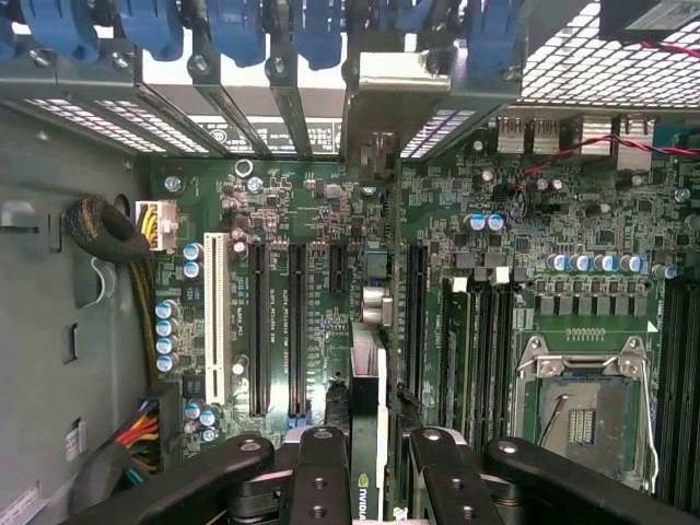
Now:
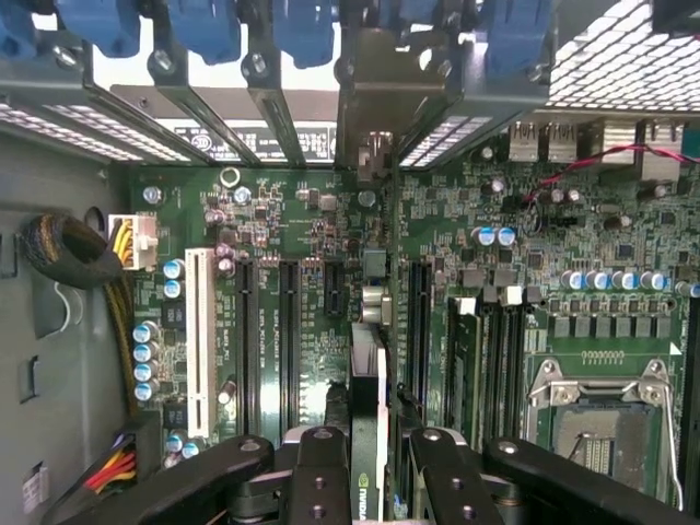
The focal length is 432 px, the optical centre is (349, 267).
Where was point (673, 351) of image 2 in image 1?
[650, 329]
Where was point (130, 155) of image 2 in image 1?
[155, 147]
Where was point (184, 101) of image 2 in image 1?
[215, 98]
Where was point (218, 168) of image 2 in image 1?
[232, 160]
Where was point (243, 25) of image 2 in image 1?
[267, 34]
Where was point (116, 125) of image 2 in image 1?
[151, 118]
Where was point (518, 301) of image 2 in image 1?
[506, 280]
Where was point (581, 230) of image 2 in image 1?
[565, 216]
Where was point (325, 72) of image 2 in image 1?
[334, 73]
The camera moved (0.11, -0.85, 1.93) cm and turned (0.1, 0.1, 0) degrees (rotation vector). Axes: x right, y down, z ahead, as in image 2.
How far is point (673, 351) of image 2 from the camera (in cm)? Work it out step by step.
In image 1: (650, 329)
Lens distortion: small
Corrected for the turn = (650, 329) rotated by (-0.1, -0.1, 0) degrees = (649, 330)
Parallax in x = 649 - 673 = -24 px
Pixels from centre = 649 - 349 = 300 px
Depth = (focal length * move right - pixels from centre * move ahead) / parallax = (432 * 0.11 - 300 * 1.93) / (-24) = (47.52 - 579) / (-24) = -531.48 / (-24) = 22.1 cm
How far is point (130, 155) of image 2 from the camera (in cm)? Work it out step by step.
In image 1: (155, 147)
Lens distortion: small
Corrected for the turn = (155, 147) rotated by (-0.1, -0.1, 0) degrees = (154, 148)
Parallax in x = 154 - 130 = 24 px
Pixels from centre = 154 - 349 = -195 px
Depth = (focal length * move right - pixels from centre * move ahead) / parallax = (432 * 0.11 - (-195) * 1.93) / 24 = (47.52 - (-376.35)) / 24 = 423.87 / 24 = 17.7 cm
